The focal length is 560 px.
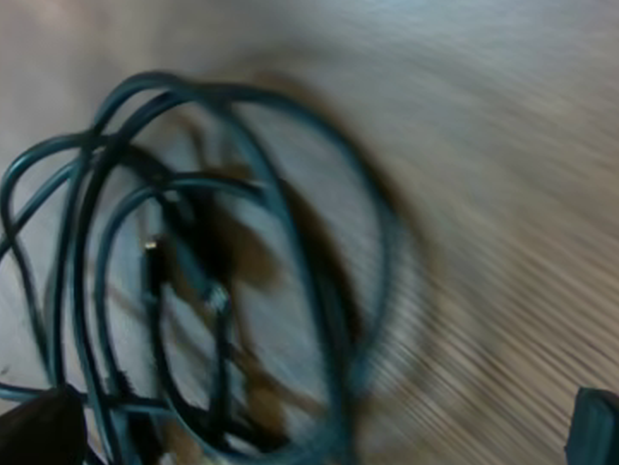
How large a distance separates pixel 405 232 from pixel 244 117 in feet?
0.233

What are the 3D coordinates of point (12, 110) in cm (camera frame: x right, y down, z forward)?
(-15.2, -6.3, 29.0)

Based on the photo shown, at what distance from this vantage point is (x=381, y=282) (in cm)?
16.6

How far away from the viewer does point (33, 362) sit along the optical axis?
12.44 inches

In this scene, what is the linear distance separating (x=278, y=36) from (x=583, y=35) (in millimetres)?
92

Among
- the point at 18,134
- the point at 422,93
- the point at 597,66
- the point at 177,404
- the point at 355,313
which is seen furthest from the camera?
the point at 18,134

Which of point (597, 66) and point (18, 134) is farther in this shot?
point (18, 134)

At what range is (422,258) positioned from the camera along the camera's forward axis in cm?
15.7

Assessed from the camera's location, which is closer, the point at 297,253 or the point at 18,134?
the point at 297,253

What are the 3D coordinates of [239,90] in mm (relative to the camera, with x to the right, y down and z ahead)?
(-23, -48, 185)

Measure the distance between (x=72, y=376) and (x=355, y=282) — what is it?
0.570ft

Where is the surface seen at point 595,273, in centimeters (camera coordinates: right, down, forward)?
(6.8, 1.0, 12.9)

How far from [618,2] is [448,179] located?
57 millimetres

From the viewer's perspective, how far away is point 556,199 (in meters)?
0.132

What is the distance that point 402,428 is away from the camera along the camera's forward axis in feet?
0.558

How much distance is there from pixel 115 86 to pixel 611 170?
0.602 feet

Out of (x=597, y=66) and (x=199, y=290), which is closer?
(x=597, y=66)

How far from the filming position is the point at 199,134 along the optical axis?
0.206 m

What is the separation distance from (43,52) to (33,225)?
0.088 metres

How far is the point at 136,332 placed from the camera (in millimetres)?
250

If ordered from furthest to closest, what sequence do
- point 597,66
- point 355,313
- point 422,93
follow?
point 355,313
point 422,93
point 597,66

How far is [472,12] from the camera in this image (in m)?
0.137

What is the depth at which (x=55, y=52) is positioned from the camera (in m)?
0.258
